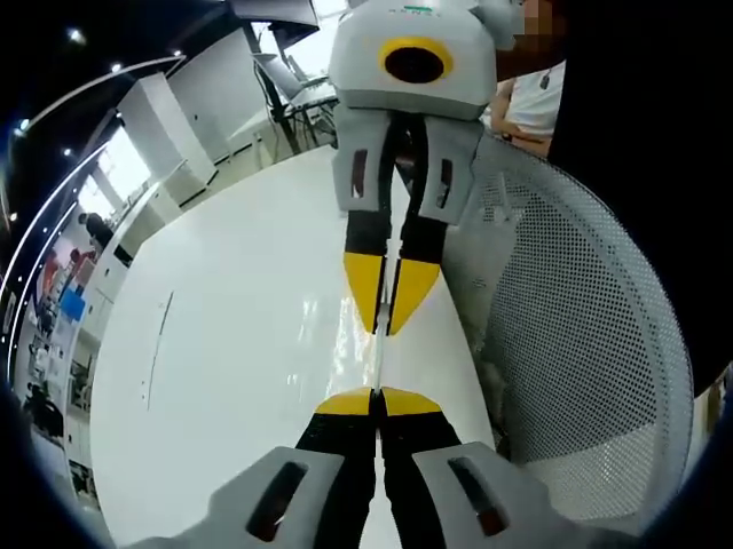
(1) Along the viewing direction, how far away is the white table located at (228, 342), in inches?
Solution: 12.6 in
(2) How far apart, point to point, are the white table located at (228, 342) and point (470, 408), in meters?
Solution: 0.346 m
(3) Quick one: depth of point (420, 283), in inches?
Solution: 5.5 in
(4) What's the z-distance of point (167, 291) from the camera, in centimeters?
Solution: 45.8 cm
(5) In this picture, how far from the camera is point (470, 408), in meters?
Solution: 0.204 m
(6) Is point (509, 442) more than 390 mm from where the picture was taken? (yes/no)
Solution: No
